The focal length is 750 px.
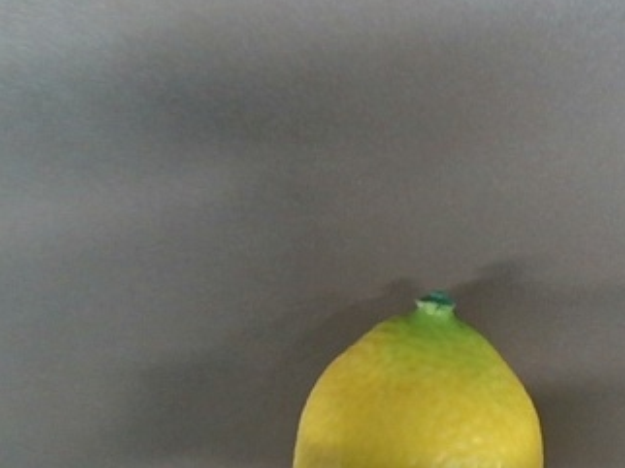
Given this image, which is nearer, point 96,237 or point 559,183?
point 559,183

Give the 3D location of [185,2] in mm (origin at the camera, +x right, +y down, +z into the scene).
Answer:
(-29, -55, 188)

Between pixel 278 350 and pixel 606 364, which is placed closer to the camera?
pixel 606 364

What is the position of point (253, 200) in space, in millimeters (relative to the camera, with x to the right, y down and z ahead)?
(-15, -8, 200)

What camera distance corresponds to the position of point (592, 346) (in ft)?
0.632

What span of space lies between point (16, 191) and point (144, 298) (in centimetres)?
4.3

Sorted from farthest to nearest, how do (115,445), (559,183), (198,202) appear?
(115,445) → (198,202) → (559,183)

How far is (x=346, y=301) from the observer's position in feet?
0.669

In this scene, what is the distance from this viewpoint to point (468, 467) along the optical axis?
0.505ft

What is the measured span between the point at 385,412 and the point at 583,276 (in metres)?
0.066

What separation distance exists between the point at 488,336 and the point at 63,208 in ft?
0.389

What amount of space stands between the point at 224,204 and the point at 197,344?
4.3 cm

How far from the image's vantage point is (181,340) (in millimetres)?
219

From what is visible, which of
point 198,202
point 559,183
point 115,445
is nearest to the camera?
point 559,183

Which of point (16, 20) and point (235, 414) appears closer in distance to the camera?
point (16, 20)

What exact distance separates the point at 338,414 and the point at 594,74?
9.9 centimetres

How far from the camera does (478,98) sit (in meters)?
0.179

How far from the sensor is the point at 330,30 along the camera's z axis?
0.182 m

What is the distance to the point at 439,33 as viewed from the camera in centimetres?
17.6

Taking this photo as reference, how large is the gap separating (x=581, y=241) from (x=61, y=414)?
0.160m

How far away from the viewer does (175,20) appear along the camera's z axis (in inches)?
7.46

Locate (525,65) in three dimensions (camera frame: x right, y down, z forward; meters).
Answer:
(0.050, -0.040, 0.174)

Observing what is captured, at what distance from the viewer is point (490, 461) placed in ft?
0.510
